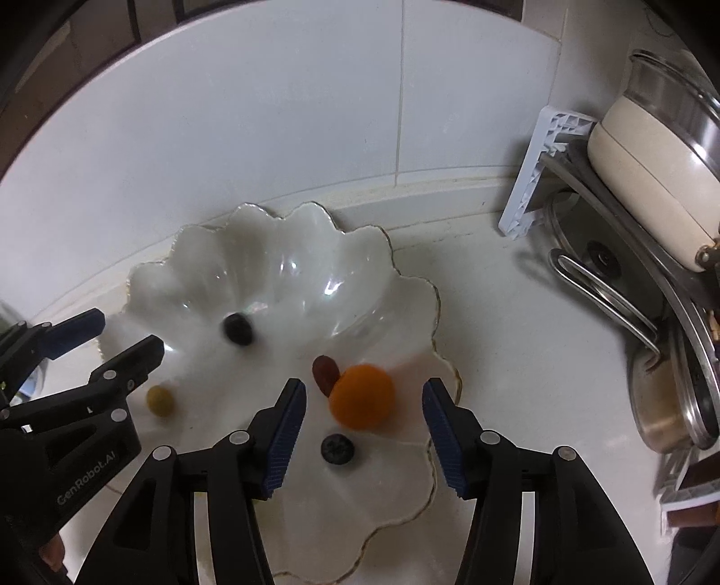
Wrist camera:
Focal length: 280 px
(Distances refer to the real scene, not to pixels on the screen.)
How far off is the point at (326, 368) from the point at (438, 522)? Roughly 0.147 meters in a straight line.
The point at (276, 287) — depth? Approximately 0.242 meters.
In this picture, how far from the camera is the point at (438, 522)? 0.155 meters from the camera.
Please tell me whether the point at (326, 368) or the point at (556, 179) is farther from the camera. Farther: the point at (556, 179)
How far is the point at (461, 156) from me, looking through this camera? Estimated at 0.255 meters.
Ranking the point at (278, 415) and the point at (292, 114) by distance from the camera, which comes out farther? It would be the point at (292, 114).
